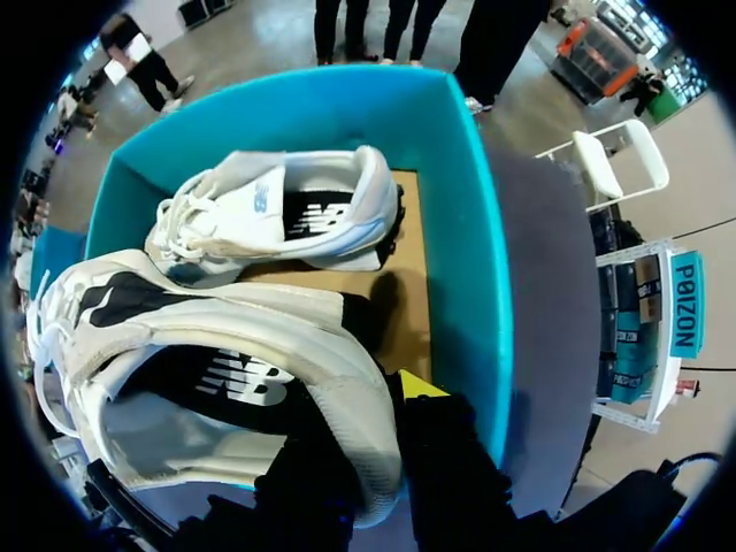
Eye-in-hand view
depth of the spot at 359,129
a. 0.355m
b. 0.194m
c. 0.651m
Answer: b
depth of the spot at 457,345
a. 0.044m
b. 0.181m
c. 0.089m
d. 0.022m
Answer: b
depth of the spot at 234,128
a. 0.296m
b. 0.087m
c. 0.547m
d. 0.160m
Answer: d
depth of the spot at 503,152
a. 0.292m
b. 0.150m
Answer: a
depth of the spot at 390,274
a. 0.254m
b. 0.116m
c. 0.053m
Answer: a
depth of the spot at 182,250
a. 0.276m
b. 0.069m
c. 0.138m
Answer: c
